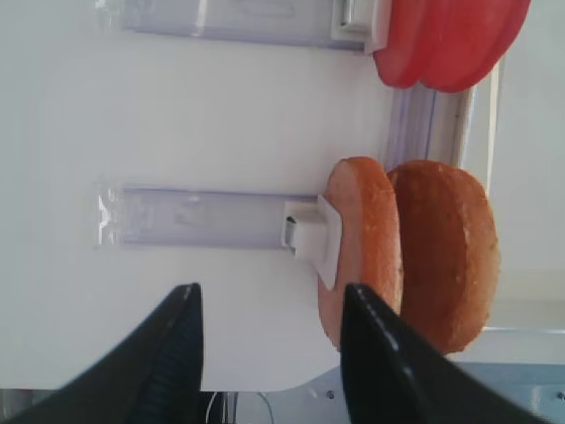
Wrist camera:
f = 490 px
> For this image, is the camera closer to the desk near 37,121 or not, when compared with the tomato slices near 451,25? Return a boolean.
false
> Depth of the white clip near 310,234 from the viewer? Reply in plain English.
The depth is 25.3 cm.
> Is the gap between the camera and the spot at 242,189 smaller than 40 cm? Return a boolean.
true
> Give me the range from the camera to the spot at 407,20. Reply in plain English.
21.5 cm, roughly.
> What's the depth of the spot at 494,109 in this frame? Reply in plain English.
Looks like 29.3 cm.
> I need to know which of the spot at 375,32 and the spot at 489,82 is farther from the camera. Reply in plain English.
The spot at 489,82 is farther.
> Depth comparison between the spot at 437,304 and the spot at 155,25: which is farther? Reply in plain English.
The spot at 155,25 is more distant.
